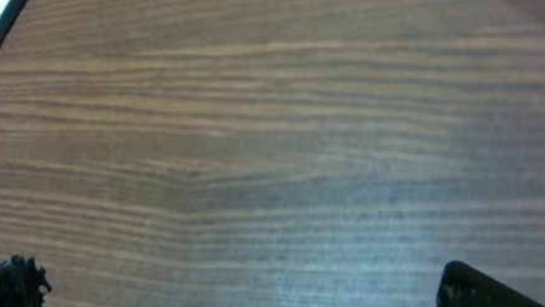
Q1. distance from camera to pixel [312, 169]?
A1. Around 16.9 centimeters.

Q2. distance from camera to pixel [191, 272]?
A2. Around 15.9 centimeters.

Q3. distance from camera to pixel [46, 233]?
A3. Around 17.9 centimeters.

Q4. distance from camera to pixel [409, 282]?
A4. Around 14.2 centimeters.

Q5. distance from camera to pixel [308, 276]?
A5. Around 15.0 centimeters.

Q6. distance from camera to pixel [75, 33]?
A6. Around 24.1 centimeters.

